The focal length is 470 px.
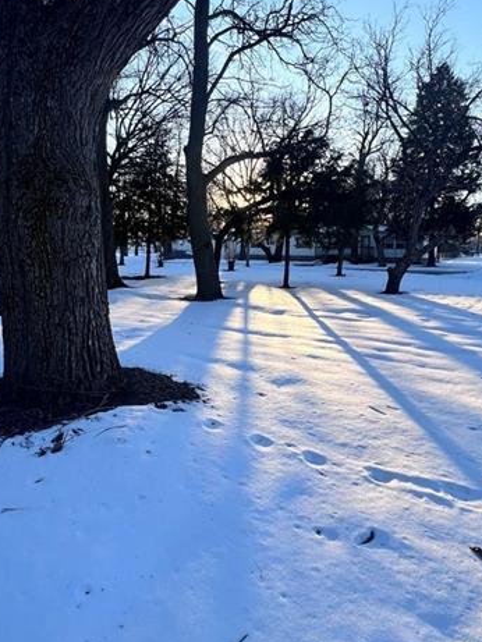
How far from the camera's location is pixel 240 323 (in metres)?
8.15

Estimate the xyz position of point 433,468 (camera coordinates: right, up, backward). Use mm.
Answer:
(1171, -894, -3084)

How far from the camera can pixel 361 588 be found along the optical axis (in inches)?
79.7

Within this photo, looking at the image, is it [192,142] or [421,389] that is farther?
[192,142]

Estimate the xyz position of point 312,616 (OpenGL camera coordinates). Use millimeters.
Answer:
(258, -1087, -1860)

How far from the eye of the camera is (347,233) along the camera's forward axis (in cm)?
2421

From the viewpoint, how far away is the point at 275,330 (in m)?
7.62

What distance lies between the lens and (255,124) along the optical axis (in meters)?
15.5

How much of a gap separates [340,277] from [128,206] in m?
10.8

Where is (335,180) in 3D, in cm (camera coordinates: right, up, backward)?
(350, 533, -1788)

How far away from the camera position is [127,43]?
3100mm

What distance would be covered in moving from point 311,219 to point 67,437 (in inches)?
635

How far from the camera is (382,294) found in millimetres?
15418

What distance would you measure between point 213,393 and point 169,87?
638 inches

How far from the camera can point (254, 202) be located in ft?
56.2

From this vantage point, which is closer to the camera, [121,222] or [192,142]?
[192,142]

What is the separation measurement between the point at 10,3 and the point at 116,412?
2.91 meters

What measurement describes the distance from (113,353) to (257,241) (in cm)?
1784

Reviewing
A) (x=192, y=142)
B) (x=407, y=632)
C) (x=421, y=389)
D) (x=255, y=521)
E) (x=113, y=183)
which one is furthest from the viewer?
(x=113, y=183)

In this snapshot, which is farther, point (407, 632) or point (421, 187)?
point (421, 187)

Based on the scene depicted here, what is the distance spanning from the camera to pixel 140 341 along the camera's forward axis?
231 inches

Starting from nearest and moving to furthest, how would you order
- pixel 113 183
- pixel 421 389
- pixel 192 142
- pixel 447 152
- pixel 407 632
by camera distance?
pixel 407 632 < pixel 421 389 < pixel 192 142 < pixel 447 152 < pixel 113 183

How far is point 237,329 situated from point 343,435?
4.19m
